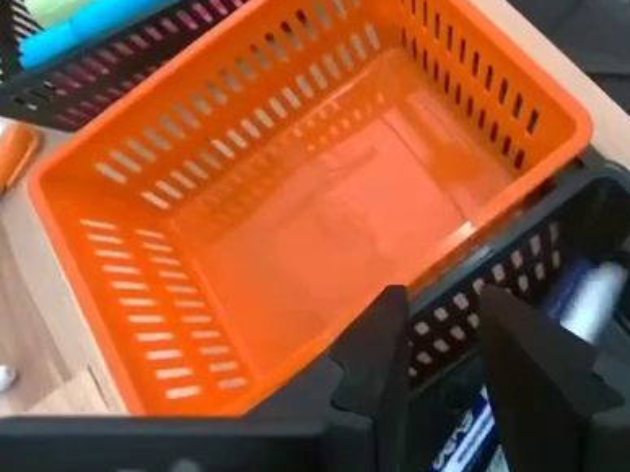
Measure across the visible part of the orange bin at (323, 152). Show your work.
True size ~ 15.1 cm
Opposite edges: (91, 326), (493, 26)
Apparent size = sqrt((493 - 91)**2 + (326 - 26)**2) = 502 px
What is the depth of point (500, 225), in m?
0.145
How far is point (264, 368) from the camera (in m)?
0.197
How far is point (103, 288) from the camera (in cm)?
16.7
